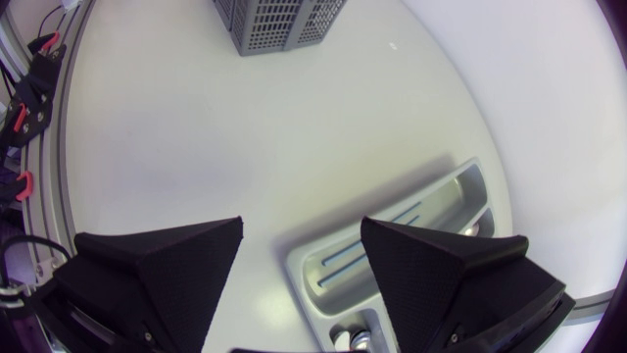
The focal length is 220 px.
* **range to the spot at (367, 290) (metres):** 0.212
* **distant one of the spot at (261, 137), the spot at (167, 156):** spot at (261, 137)
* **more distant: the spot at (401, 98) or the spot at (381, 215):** spot at (401, 98)
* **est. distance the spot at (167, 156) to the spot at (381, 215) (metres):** 0.241
